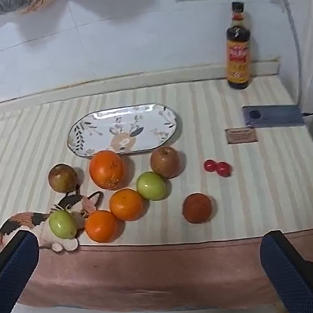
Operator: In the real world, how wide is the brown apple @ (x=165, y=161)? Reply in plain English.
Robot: From the image, the width of the brown apple @ (x=165, y=161) is estimated at 0.065 m.
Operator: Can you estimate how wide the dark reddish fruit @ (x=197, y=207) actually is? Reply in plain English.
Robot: For the dark reddish fruit @ (x=197, y=207), the width is 0.058 m.
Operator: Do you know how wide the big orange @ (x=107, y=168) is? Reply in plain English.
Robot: To grasp the big orange @ (x=107, y=168), the gripper must open about 0.075 m.
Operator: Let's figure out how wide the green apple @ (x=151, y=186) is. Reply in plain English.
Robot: A grasp on the green apple @ (x=151, y=186) requires a jaw opening of about 0.057 m.
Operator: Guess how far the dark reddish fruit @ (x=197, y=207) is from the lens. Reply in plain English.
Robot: From the lens, the dark reddish fruit @ (x=197, y=207) is about 0.466 m away.
